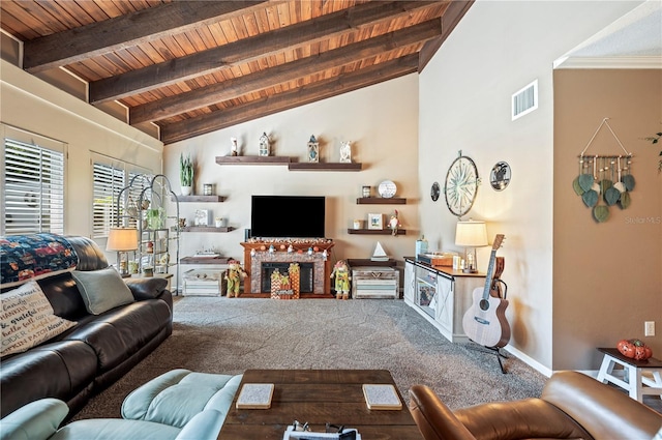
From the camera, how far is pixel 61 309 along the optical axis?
238 centimetres

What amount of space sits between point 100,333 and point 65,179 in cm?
215

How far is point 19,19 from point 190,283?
3799 millimetres

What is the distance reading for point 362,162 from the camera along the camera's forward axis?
5441 millimetres

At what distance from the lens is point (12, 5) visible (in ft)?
7.60

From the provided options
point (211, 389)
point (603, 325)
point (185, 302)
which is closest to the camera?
point (211, 389)

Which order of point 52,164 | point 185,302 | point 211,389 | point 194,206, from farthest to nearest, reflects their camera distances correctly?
1. point 194,206
2. point 185,302
3. point 52,164
4. point 211,389

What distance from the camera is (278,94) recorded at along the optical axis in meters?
5.08

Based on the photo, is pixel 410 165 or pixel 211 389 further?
pixel 410 165

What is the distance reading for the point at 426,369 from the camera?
2574 millimetres

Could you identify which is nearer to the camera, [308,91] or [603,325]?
[603,325]

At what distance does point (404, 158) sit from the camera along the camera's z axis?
17.9 feet

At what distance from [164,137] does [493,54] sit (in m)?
5.36

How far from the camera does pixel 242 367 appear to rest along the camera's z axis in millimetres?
2561

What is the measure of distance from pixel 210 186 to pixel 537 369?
17.6 ft

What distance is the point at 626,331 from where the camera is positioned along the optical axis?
2.41 meters

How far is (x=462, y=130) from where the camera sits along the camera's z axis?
3.86m

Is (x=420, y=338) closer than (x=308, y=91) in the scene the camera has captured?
Yes

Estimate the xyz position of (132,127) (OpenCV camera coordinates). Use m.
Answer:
(-3.14, -1.46, 4.47)

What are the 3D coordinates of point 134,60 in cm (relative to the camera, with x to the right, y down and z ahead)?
(-231, -188, 332)

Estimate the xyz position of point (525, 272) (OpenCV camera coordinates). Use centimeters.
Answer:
(190, 51, 275)

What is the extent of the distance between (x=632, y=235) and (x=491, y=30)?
100 inches

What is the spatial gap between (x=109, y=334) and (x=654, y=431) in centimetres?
320
